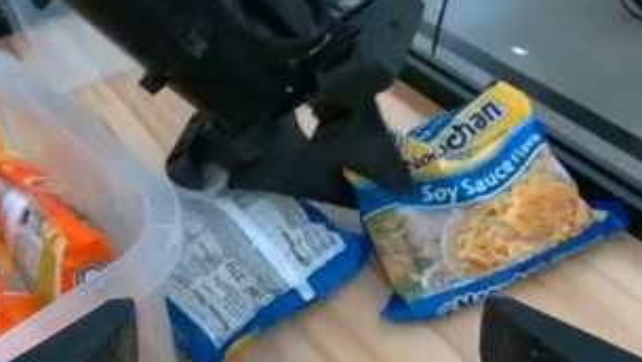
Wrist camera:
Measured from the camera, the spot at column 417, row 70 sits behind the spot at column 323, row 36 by 0.20 m.
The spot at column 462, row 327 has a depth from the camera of 0.36 m.
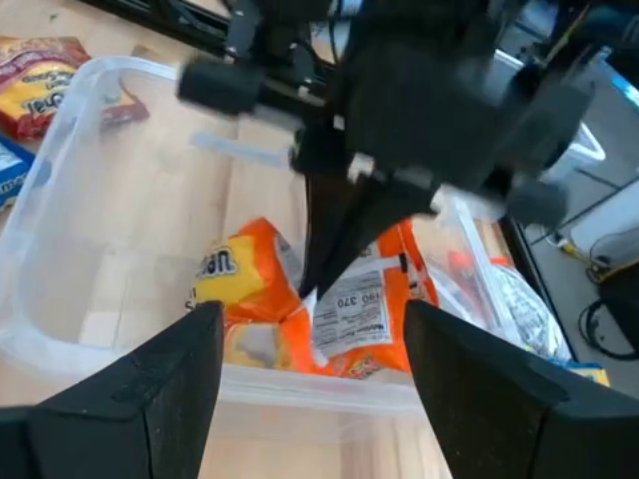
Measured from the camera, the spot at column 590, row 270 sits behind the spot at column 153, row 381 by 2.51 m.
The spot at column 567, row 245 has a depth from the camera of 2.62 m.
